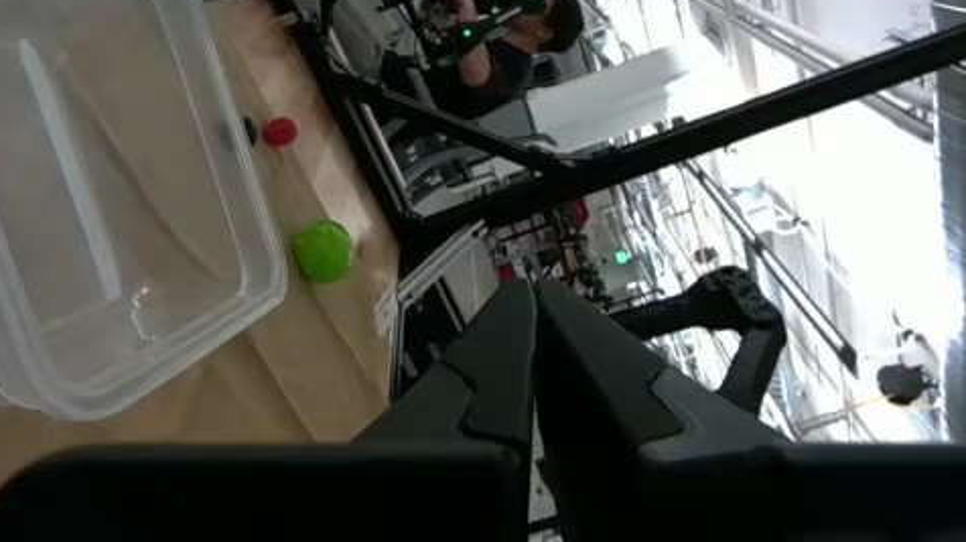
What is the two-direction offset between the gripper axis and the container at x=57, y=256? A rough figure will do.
Left: 19 centimeters and down: 6 centimeters
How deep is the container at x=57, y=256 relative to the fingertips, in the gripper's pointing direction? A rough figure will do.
15 centimeters
